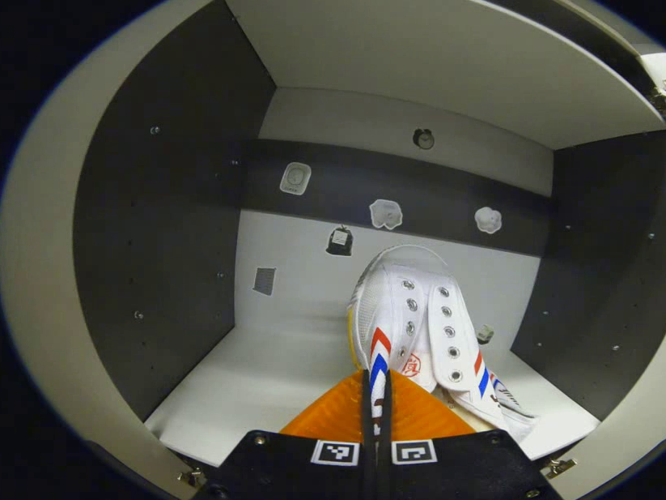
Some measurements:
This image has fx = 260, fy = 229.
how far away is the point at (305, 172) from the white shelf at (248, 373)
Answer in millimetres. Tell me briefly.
Best guess: 285mm.

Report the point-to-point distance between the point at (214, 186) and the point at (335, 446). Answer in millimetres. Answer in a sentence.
They're about 269mm apart.

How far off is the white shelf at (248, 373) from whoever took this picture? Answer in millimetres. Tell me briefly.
259mm or so.

